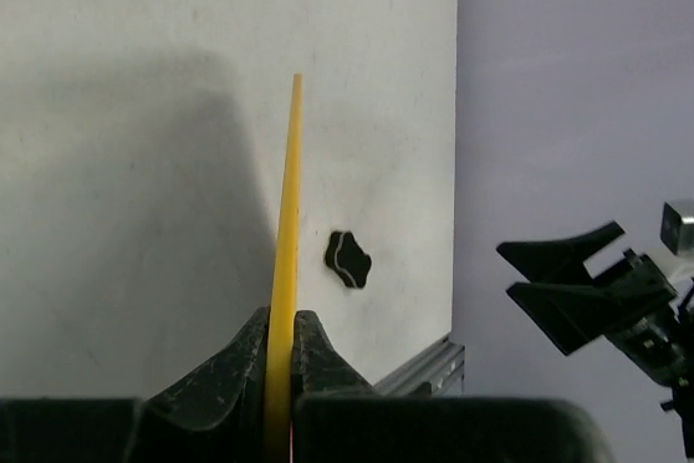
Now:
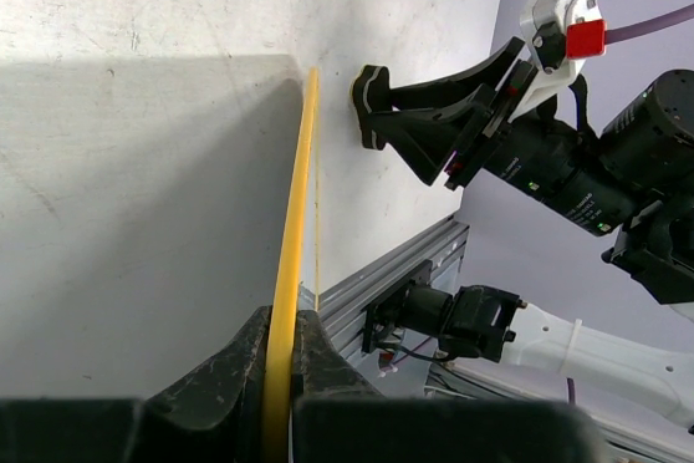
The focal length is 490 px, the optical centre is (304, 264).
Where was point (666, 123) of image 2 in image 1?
moved
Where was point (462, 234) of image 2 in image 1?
[458, 355]
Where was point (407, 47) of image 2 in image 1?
[375, 203]
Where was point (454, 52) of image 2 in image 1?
[420, 200]
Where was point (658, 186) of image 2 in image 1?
moved
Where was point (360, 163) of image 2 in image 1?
[345, 301]
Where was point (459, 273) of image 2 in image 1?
[463, 391]
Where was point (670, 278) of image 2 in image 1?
moved
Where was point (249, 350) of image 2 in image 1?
on the gripper
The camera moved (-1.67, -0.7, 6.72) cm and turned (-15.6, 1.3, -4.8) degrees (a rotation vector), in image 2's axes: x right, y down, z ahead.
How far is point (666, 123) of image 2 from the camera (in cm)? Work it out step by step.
Same point in image 1: it moved, so can't triangulate
Depth by eye ~ 28.1 cm
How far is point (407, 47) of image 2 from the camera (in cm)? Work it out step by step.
Same point in image 1: (375, 203)
Lens distortion: small
Corrected for the turn = (375, 203) rotated by (15.6, -1.3, 4.8) degrees = (379, 66)
Shift in x = 379 - 407 = -28 px
Pixels from centre = 379 - 304 = 75 px
Depth = (focal length * move right - pixels from centre * move ahead) / shift = (490 * (-1.67) - 75 * 6.72) / (-28) = (-818.3 - 504) / (-28) = -1322.3 / (-28) = 47.2 cm
